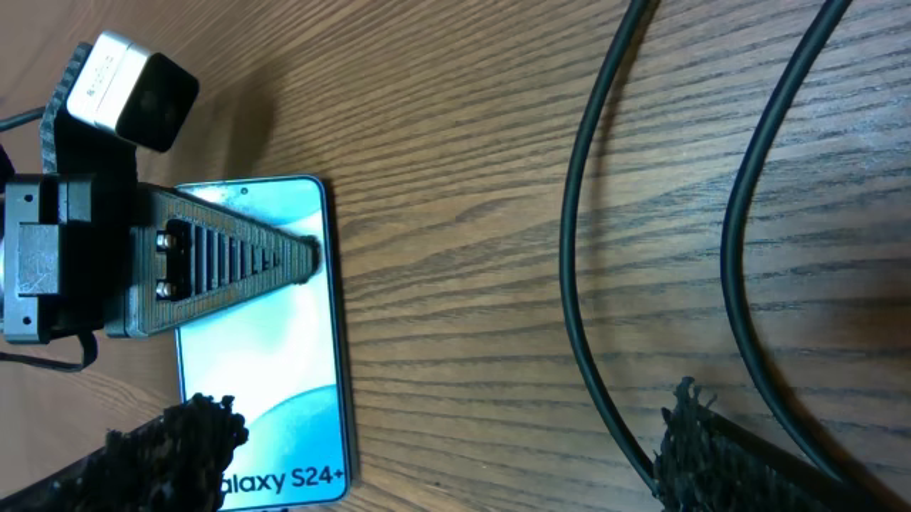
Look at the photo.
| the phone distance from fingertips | 15 cm |
